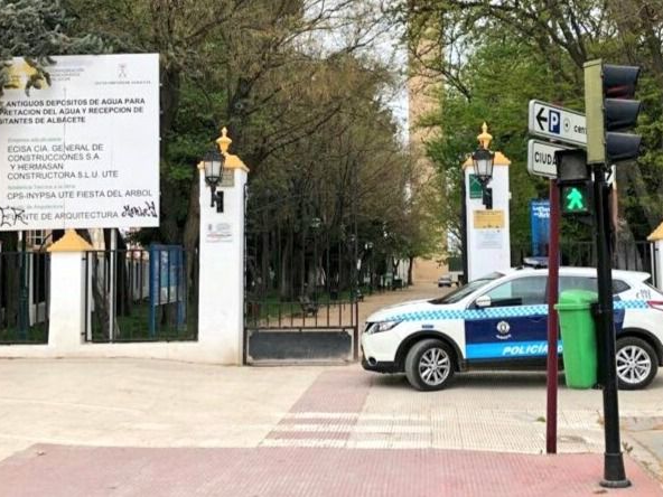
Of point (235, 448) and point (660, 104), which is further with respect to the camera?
point (660, 104)

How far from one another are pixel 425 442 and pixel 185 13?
427 inches

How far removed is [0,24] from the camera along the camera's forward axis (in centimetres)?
1494

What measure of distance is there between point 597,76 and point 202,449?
519 cm

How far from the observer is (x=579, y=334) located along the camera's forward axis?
6.59 metres

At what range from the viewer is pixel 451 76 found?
86.2ft

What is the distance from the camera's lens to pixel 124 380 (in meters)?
12.2

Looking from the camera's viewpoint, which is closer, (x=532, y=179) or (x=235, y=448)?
(x=235, y=448)

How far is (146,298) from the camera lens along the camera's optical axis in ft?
89.4

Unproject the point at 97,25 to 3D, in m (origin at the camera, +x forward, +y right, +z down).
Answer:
(16.59, -4.91, -4.69)

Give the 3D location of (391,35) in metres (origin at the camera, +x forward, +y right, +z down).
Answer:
(18.96, 1.44, -5.14)

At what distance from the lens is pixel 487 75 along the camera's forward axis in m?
22.3

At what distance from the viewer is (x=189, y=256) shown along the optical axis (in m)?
16.9

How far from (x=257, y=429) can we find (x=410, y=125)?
24.6 meters

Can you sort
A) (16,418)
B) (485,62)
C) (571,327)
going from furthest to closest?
(485,62)
(16,418)
(571,327)

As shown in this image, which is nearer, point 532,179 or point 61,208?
point 61,208

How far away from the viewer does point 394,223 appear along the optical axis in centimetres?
4169

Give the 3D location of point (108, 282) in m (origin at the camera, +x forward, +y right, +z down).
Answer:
(15.90, -4.50, 0.69)

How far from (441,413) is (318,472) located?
310cm

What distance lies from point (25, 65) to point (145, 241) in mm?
14881

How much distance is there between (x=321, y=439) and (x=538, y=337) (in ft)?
13.6

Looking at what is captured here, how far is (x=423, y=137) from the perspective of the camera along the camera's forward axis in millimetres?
34656

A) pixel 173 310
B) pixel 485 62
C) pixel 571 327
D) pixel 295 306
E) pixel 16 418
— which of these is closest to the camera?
pixel 571 327
